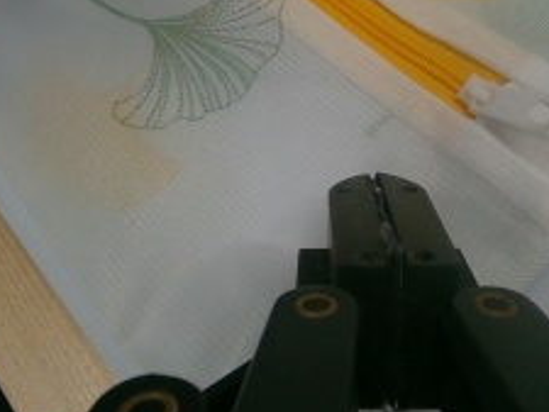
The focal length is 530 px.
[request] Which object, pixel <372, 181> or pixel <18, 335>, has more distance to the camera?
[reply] pixel <18, 335>
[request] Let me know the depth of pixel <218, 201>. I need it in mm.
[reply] 133
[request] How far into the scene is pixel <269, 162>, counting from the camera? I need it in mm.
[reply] 131
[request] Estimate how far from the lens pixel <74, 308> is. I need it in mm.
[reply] 140
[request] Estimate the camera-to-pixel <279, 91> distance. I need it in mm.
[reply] 134
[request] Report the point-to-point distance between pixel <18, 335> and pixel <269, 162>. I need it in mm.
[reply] 88
